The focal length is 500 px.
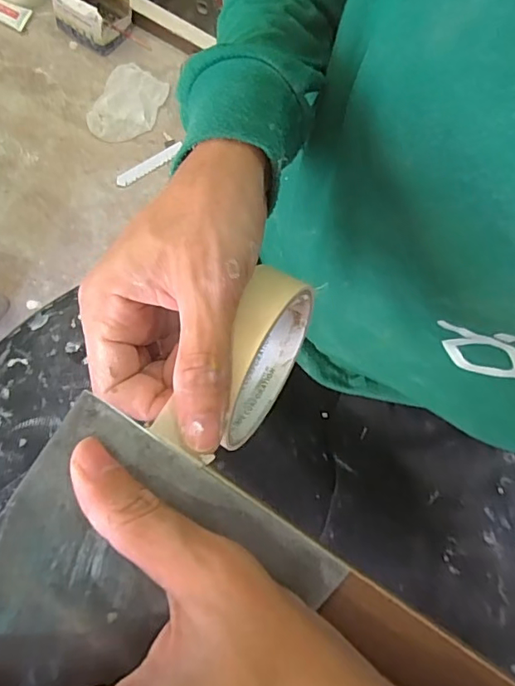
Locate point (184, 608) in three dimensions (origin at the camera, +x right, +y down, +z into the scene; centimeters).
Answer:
(-2.5, 7.5, 17.3)

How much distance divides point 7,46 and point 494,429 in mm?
939

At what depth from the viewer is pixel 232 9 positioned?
25.5cm

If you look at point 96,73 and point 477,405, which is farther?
point 96,73

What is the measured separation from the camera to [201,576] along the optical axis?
17.3 centimetres

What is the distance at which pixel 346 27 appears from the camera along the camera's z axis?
0.789 feet

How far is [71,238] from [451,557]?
2.076 ft

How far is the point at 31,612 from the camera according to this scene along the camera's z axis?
182 millimetres

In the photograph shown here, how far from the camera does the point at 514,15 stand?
0.176 metres

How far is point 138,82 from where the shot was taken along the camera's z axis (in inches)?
32.19

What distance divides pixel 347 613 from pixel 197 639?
66mm

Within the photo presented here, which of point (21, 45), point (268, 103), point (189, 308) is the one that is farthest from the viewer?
point (21, 45)

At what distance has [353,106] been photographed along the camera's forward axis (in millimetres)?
260

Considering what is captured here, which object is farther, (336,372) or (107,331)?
(336,372)

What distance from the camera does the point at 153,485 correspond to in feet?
0.666

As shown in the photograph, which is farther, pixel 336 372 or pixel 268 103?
pixel 336 372

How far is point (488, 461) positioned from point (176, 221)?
39.2 cm

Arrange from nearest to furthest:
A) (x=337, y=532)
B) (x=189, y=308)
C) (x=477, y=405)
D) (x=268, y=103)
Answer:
(x=189, y=308), (x=268, y=103), (x=477, y=405), (x=337, y=532)

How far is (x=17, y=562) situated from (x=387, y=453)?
1.281 ft

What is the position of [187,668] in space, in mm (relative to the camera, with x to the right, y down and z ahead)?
(-22, 85, 164)

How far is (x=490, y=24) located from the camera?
0.183m

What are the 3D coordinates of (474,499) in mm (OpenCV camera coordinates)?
(173, 117, 499)

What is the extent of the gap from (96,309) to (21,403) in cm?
24.8
